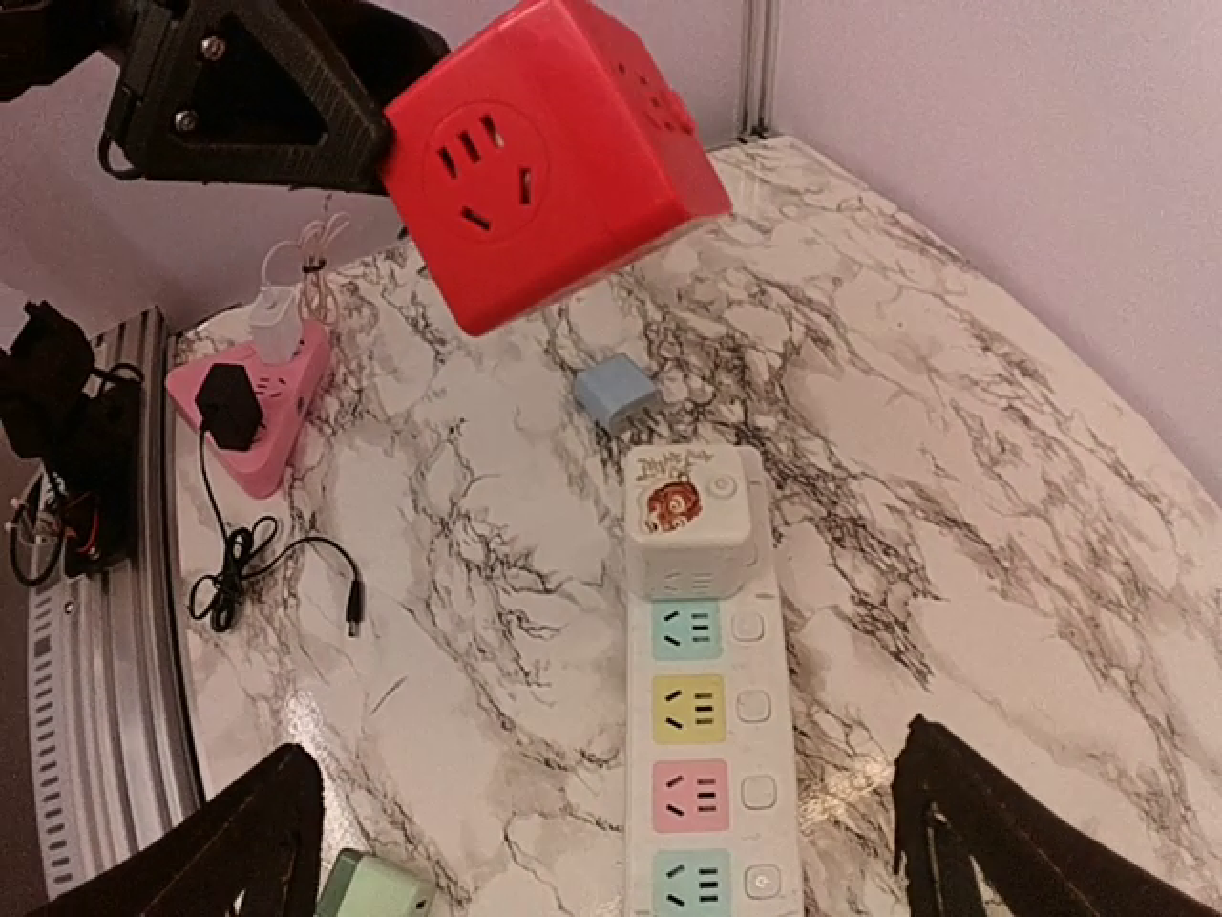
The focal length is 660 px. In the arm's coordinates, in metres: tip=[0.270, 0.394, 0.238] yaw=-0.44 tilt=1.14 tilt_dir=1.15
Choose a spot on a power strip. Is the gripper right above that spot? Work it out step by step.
Power strip: at (703, 765)
Spot straight below the gripper: (621, 865)
Offset right in the image ~ 0.038 m
Offset up in the image ~ 0.044 m
Image right, in the arm's axes = (cos(yaw), sin(yaw)) = (cos(-0.44), sin(-0.44)) = (0.905, -0.426)
Image up, in the arm's axes = (-sin(yaw), cos(yaw)) = (0.426, 0.905)
Move = offset right * image right + offset up * image up = 0.038 * (0.905, -0.426) + 0.044 * (0.426, 0.905) = (0.053, 0.024) m
Target = tip + move = (0.270, 0.394) + (0.053, 0.024) = (0.323, 0.418) m
Distance to move = sqrt(0.053**2 + 0.024**2) = 0.058 m
Lined up (within 0.02 m)? 0.058 >= 0.02, so no
